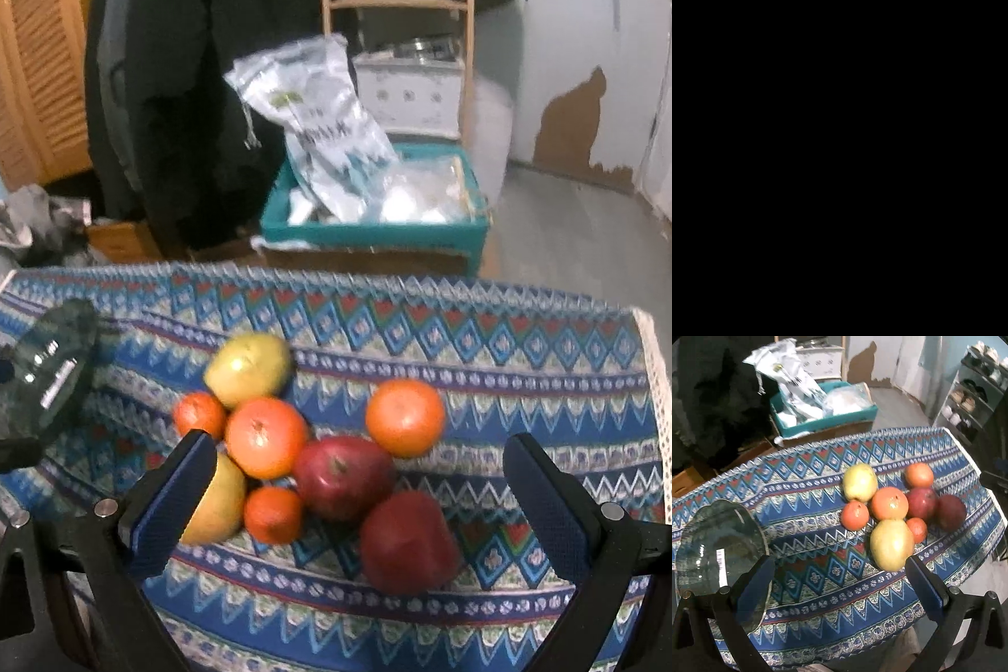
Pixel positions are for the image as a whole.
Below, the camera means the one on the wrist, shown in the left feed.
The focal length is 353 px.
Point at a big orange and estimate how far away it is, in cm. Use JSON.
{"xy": [266, 437], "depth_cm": 24.9}
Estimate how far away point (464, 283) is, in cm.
36.8
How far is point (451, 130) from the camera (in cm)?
63.1
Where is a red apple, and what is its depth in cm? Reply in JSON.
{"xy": [408, 542], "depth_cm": 18.2}
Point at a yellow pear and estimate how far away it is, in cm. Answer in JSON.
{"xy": [215, 507], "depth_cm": 21.1}
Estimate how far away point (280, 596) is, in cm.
20.7
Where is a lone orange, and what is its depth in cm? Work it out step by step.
Pixel: (406, 416)
Edge pixels: (364, 418), (446, 418)
Size in the image = 446 - 364 = 82 px
True size ≈ 6.3 cm
Depth = focal length × true size / size in the image = 353 × 6.3 / 82 = 27.1 cm
